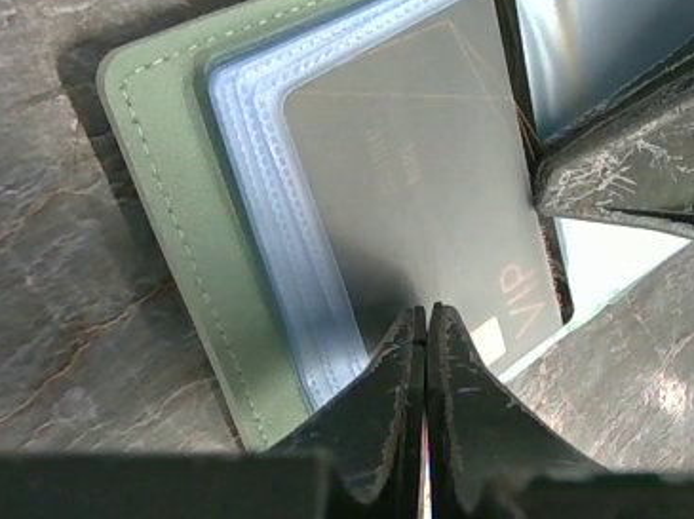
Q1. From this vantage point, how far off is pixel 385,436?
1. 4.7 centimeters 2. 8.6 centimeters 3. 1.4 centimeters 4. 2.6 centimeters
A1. 2

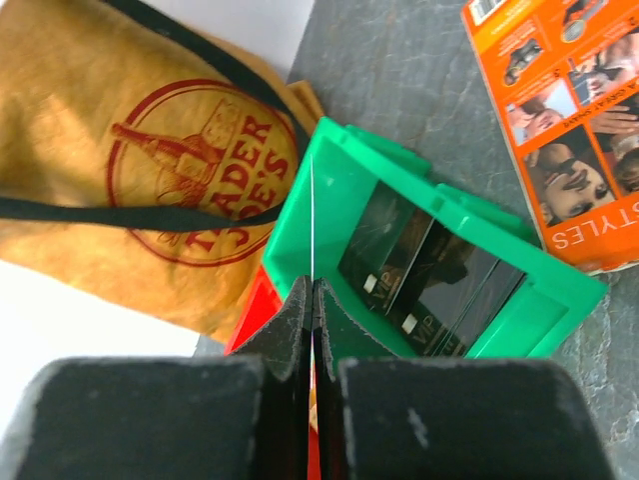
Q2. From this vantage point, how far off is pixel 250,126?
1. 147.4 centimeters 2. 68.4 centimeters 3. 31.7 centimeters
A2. 3

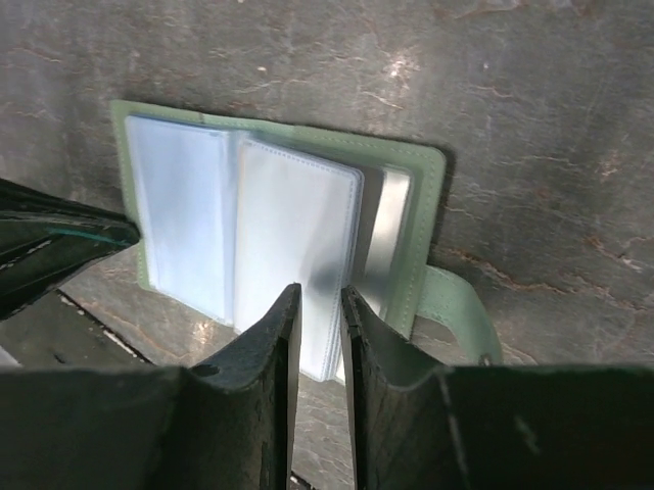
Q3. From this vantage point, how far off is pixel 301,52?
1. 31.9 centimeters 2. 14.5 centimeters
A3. 2

